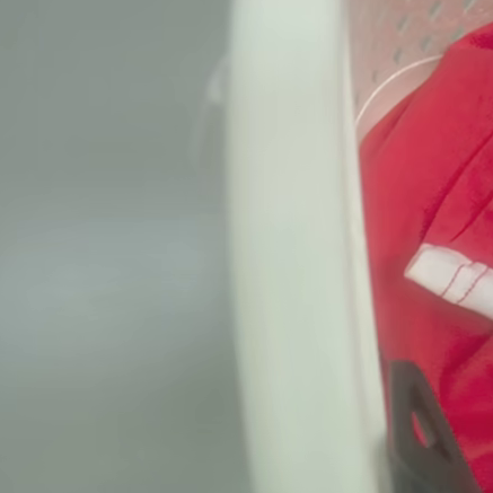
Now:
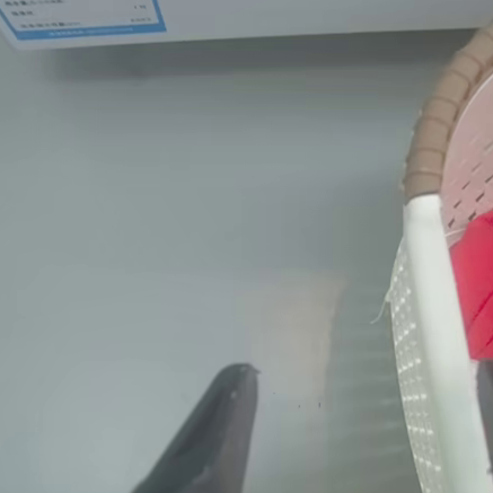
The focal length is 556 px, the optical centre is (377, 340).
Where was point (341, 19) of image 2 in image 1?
out of view
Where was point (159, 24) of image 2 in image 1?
out of view
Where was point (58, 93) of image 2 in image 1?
out of view
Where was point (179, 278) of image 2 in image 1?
out of view
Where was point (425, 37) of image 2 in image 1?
out of view
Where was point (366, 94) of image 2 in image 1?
out of view
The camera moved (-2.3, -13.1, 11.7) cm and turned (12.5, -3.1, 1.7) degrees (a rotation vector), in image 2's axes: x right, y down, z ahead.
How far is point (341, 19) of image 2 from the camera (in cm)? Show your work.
In image 1: out of view, so can't triangulate
Estimated depth ~ 27.5 cm
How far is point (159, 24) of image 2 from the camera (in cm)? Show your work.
In image 1: out of view, so can't triangulate
Estimated depth ~ 26.1 cm
